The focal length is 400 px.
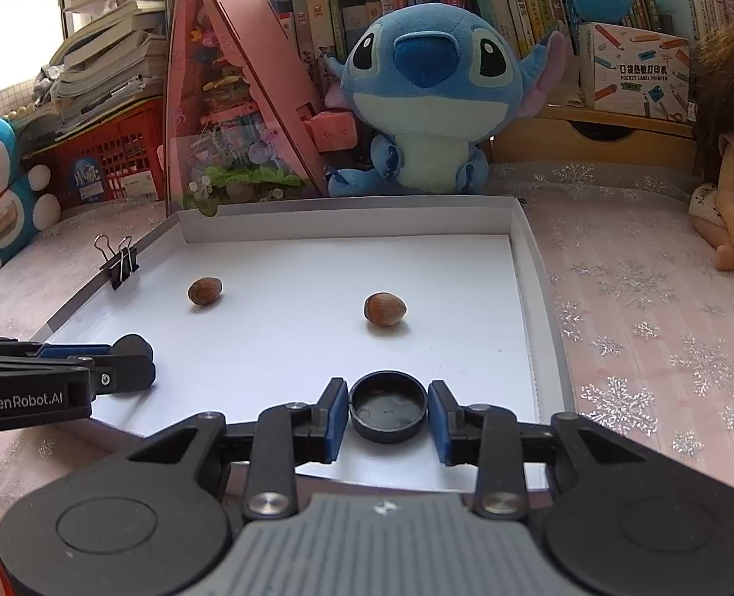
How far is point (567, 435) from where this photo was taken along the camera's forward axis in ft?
0.245

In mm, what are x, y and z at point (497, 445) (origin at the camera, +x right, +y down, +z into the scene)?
(27, 31, 76)

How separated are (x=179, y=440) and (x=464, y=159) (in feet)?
0.931

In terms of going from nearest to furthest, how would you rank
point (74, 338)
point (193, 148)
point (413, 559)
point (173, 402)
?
point (413, 559) < point (173, 402) < point (74, 338) < point (193, 148)

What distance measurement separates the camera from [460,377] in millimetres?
185

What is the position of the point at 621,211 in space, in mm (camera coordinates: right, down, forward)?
(234, -80, 308)

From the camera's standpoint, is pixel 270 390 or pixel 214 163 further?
pixel 214 163

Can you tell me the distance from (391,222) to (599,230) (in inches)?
6.81

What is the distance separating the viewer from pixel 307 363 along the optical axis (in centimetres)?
20.4

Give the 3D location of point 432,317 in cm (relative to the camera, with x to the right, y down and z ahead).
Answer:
(3.7, 1.1, 22.2)

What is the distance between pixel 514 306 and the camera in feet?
0.726

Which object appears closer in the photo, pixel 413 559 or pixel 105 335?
pixel 413 559

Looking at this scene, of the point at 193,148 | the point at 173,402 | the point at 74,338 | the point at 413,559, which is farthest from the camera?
the point at 193,148

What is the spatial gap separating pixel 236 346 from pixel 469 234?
185mm

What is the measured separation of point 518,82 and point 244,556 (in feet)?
1.075

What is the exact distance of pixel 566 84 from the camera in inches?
13.17

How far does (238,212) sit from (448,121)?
0.189 meters

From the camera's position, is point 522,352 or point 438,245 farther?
point 438,245

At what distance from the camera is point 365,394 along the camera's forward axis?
15.8 centimetres

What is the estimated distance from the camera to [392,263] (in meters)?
0.273

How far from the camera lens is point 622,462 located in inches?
2.53

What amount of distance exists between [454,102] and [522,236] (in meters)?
0.110

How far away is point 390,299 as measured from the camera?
214mm
